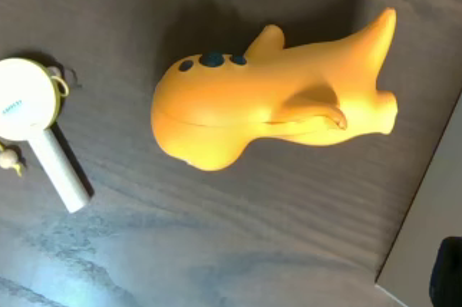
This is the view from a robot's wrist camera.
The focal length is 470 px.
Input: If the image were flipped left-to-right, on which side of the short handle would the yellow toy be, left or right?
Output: Left.
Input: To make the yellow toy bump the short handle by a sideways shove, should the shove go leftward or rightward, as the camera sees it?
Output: Leftward.
